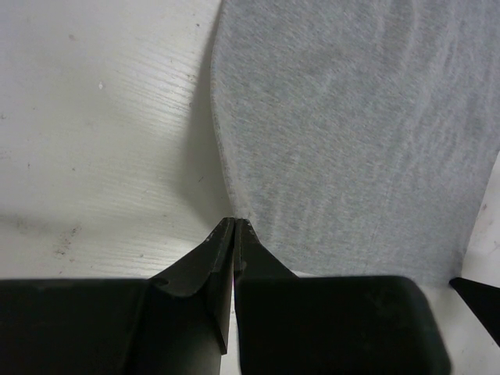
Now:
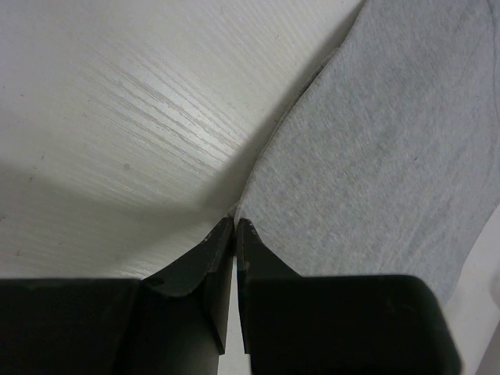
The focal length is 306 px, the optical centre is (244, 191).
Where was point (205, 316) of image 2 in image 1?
on the gripper
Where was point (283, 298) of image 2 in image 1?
on the gripper
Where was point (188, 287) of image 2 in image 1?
on the gripper
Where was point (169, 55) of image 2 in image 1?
out of view
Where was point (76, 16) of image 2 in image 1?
out of view
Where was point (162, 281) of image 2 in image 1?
on the gripper
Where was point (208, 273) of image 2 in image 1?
on the gripper
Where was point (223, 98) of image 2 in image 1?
out of view
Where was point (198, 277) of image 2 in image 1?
on the gripper
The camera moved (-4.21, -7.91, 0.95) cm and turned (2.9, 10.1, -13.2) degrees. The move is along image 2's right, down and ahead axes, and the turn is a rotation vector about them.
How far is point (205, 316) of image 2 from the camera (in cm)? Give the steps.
Match in image 1: it moves with the camera, so can't triangulate
Estimated depth: about 6.8 cm
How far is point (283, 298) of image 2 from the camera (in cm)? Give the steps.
Match in image 1: it moves with the camera, so can't triangulate
Estimated depth: about 3.2 cm
